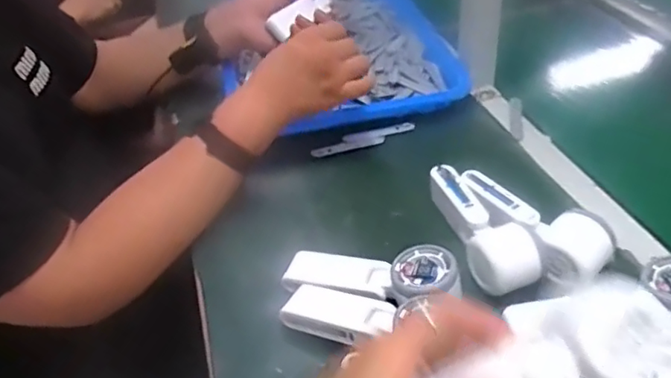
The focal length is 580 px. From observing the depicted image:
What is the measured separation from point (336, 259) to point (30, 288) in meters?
0.28

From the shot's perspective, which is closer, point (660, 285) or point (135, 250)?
point (660, 285)

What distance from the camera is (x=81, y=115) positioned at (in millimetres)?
801

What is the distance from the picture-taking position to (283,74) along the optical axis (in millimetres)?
605

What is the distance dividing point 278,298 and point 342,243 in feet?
0.30

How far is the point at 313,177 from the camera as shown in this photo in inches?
27.08

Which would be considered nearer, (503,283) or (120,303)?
(503,283)

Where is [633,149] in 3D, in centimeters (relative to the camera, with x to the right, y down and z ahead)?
(71.8, -9.5, 140.4)

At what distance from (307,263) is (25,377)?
461 millimetres

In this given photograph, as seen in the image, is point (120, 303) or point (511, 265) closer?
point (511, 265)

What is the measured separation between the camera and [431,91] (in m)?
0.79

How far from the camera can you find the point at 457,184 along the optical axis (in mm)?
603

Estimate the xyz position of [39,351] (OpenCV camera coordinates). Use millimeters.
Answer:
(-384, 211, 758)

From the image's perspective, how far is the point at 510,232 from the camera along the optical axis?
0.53m

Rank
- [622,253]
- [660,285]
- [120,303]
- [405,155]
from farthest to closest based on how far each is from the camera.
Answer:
[405,155] → [120,303] → [622,253] → [660,285]

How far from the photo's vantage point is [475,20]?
2.449ft

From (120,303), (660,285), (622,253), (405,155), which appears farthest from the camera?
(405,155)

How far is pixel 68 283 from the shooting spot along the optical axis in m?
0.54

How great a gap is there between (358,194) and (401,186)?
5.2cm

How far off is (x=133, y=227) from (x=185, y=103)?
0.30 m

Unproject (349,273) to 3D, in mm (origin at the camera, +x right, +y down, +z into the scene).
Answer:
(13, 79, 540)

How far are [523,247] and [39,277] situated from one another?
430 millimetres

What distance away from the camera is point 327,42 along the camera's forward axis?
62.5 centimetres
